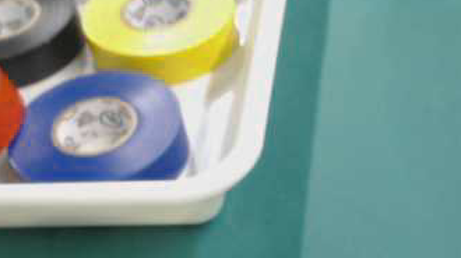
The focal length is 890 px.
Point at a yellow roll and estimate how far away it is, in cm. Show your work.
Location: (162, 21)
Opposite edges: (83, 25), (233, 25)
Span in the image = 233 − 83 = 150 px
Physical span ≈ 7.4 cm
Depth = focal length × physical span ÷ span in the image = 890 × 7.4 ÷ 150 = 43.9 cm
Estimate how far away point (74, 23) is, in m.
0.441
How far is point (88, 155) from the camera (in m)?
0.373
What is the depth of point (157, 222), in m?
0.363
